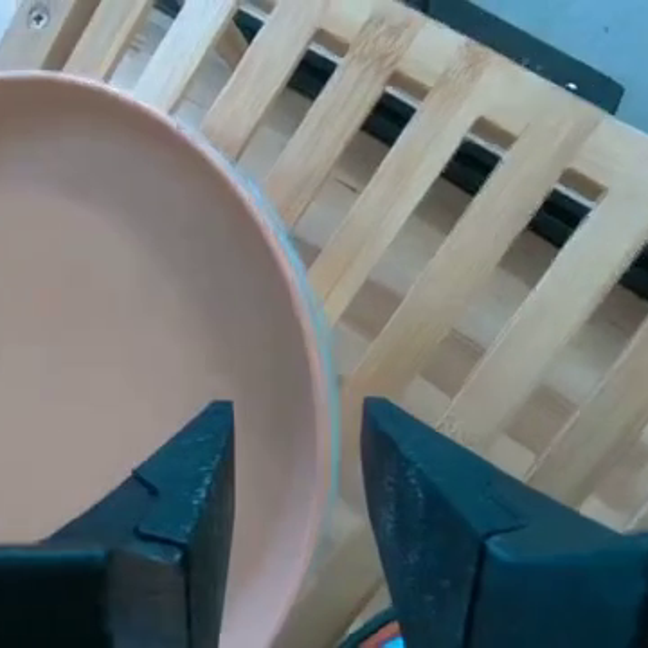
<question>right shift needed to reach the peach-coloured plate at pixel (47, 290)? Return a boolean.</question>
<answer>False</answer>
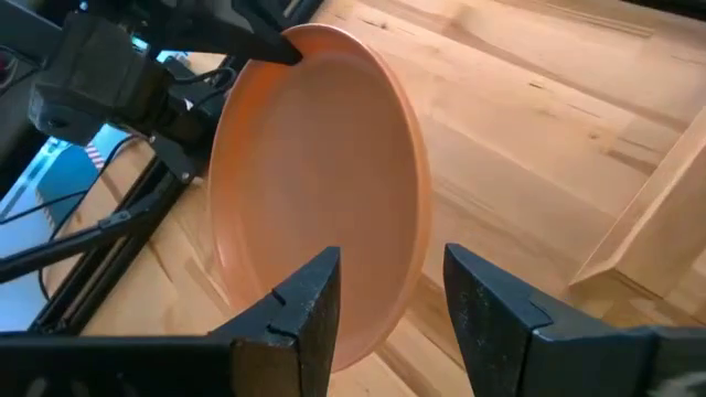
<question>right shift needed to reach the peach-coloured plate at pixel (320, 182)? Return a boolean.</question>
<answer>False</answer>
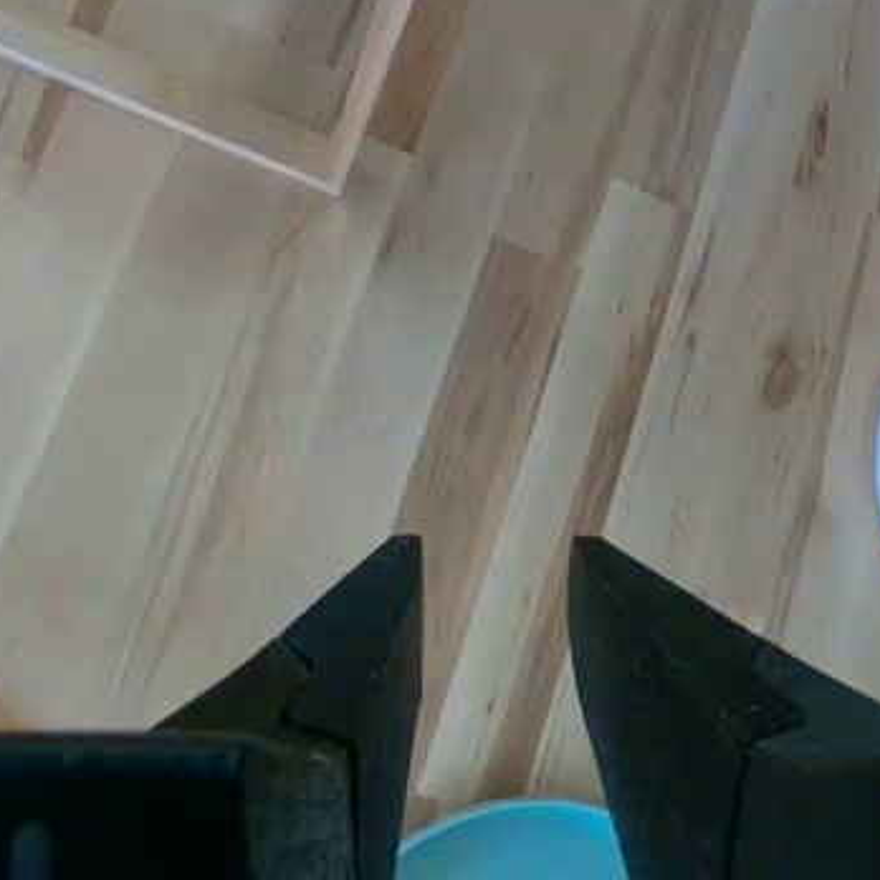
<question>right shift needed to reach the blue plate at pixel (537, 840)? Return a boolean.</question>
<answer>True</answer>
